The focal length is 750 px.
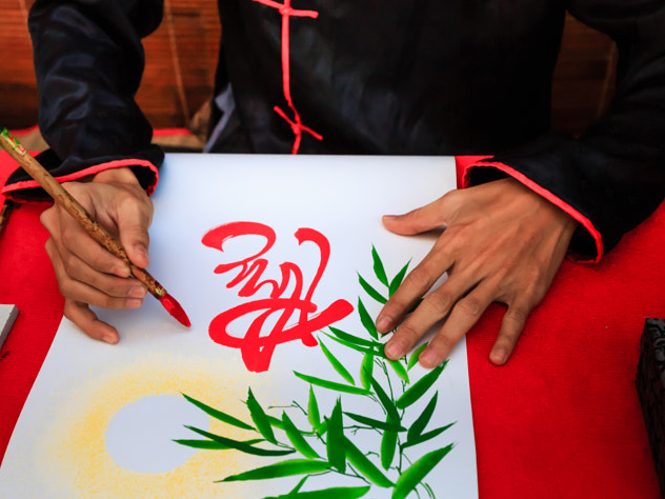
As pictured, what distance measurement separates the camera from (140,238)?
72 cm

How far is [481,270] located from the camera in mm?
734

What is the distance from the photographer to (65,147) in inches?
34.0

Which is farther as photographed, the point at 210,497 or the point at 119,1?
the point at 119,1

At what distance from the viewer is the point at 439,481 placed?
583 millimetres

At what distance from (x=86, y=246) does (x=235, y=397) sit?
8.2 inches

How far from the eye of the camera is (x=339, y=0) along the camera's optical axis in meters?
0.95

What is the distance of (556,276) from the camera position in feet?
2.57

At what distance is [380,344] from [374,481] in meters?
0.14

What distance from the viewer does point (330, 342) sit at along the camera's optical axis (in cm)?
69

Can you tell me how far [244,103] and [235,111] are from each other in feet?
0.15

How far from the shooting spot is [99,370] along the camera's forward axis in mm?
663

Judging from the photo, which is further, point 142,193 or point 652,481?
point 142,193

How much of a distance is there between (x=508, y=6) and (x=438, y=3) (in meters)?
0.09

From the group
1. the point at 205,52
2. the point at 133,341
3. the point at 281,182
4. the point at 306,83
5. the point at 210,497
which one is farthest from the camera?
the point at 205,52

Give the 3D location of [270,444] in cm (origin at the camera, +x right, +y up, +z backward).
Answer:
(-5, -16, -60)

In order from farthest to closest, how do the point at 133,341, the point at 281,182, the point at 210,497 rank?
the point at 281,182 → the point at 133,341 → the point at 210,497

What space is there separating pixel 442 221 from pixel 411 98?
0.30 meters

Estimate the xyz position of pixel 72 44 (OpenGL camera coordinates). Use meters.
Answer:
(-0.33, 0.26, -0.93)

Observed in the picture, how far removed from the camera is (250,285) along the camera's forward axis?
0.74 m

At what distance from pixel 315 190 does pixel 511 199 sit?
212mm

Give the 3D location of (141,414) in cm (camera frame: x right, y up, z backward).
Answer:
(-16, -14, -63)

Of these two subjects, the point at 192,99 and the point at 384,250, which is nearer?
the point at 384,250
